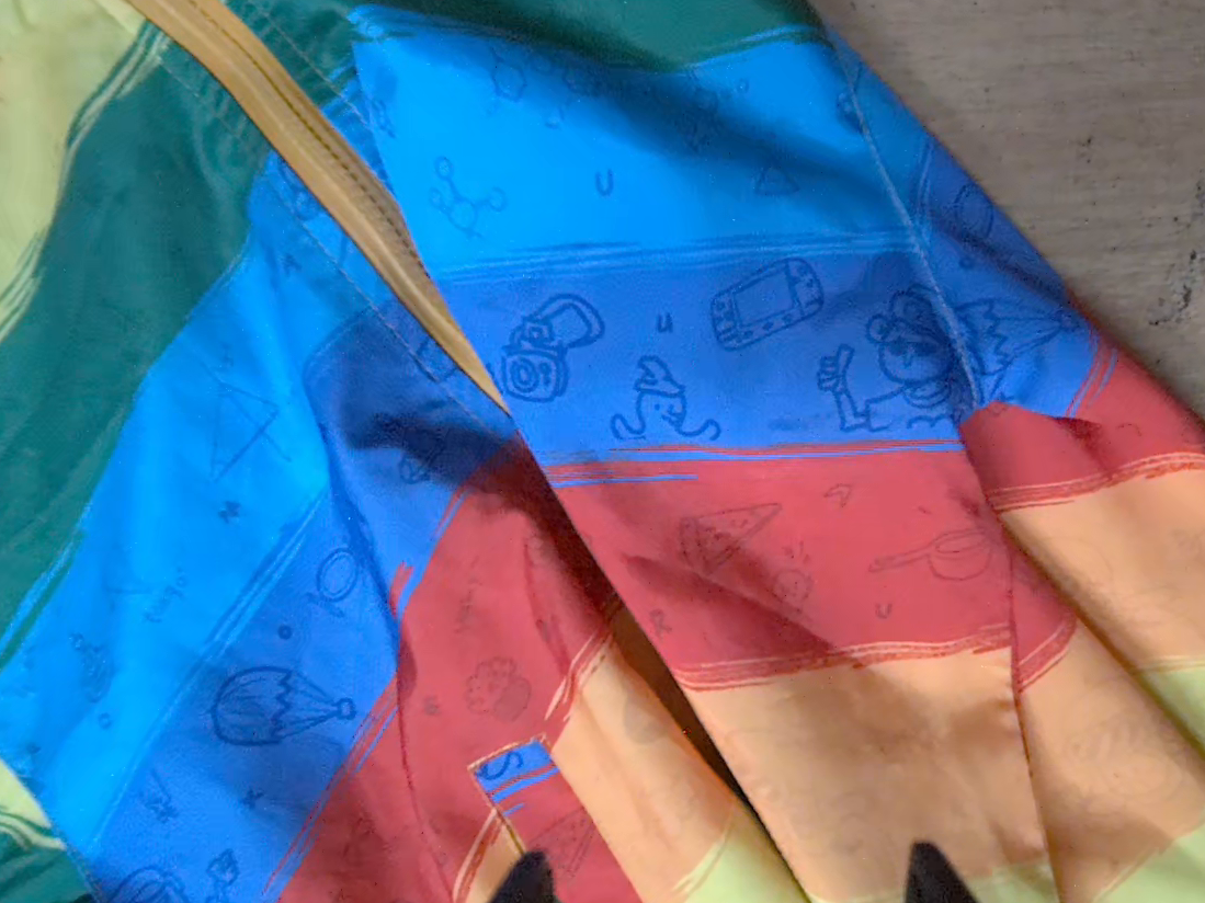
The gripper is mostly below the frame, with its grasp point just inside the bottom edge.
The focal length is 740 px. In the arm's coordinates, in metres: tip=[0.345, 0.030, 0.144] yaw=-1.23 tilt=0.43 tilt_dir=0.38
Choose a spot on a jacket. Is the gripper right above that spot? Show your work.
Jacket: pixel (442, 385)
Spot straight below the gripper: (714, 648)
Offset right in the picture ≈ -0.082 m
Offset up in the picture ≈ 0.069 m
Picture right, in the arm's axes = (cos(yaw), sin(yaw)) = (cos(-1.23), sin(-1.23)) = (0.334, -0.942)
Picture up, in the arm's axes = (-sin(yaw), cos(yaw)) = (0.942, 0.334)
Move = offset right · picture right + offset up · picture up = -0.082 · (0.334, -0.942) + 0.069 · (0.942, 0.334) = (0.038, 0.100) m
Target = tip + move = (0.345, 0.030) + (0.038, 0.100) = (0.383, 0.130) m
Length of the move = √(0.038² + 0.100²) = 0.107 m
Lined up (within 0.02 m)? 0.107 ≥ 0.02, so no
